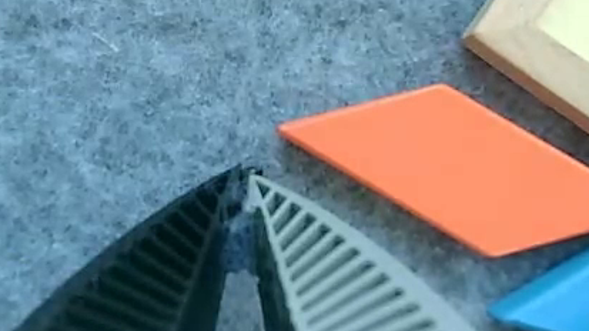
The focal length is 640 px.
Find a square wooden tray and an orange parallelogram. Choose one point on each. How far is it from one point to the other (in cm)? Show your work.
Square wooden tray: pixel (581, 23), depth ≈ 13.2 cm
Orange parallelogram: pixel (504, 191), depth ≈ 12.4 cm
Difference in the image plane ≈ 3.8 cm
Depth difference = 13.2 - 12.4 = 0.8 cm
Straight-line distance = √(difference in the image plane² + depth difference²) = √(3.8² + 0.8²) = 3.9 cm
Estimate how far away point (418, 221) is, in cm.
13.1
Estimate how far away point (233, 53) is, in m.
0.13
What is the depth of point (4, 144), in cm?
13.1
